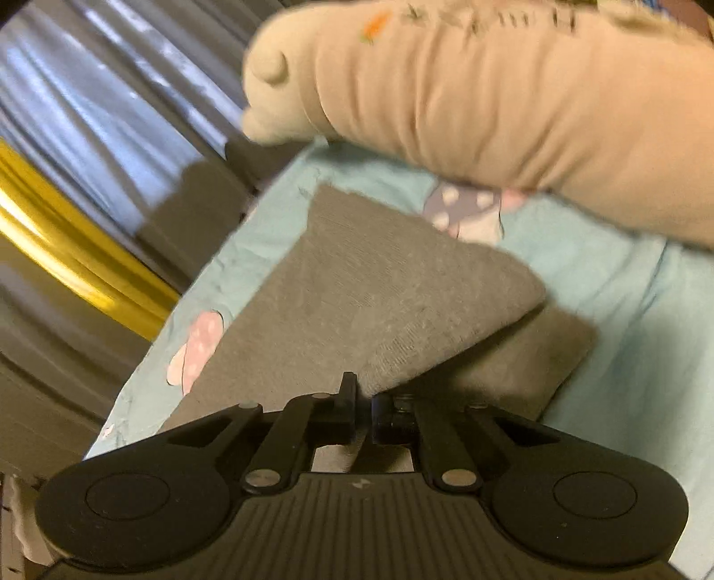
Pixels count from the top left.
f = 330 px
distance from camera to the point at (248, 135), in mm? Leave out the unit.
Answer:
372
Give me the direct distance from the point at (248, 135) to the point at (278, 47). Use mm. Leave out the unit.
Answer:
164
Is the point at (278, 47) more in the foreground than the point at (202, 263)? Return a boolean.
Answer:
True
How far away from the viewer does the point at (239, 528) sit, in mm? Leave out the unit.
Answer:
43
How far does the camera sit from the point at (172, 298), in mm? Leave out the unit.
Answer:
1132
